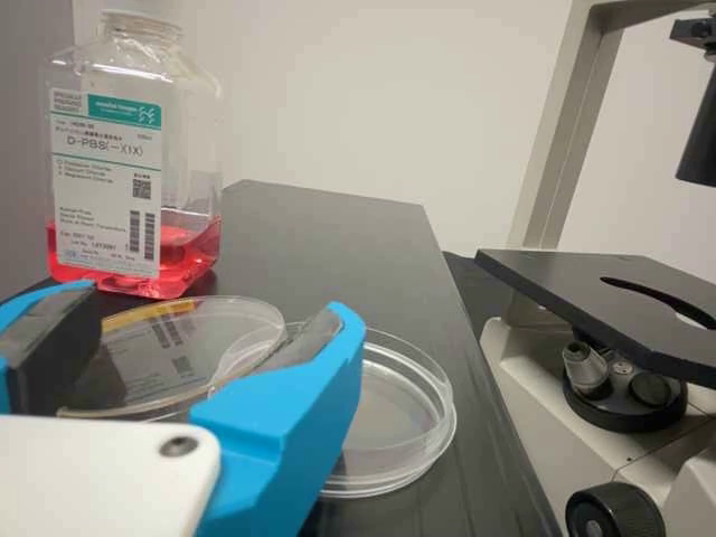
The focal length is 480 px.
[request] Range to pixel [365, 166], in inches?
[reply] 40.1 inches
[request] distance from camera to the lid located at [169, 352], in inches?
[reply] 8.6 inches
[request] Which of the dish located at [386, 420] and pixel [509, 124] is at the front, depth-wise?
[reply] the dish located at [386, 420]
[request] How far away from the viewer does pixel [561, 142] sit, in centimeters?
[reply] 41.4 centimeters
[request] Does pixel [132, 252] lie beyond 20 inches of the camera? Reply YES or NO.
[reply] NO
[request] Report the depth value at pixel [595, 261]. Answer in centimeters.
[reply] 39.8 centimeters
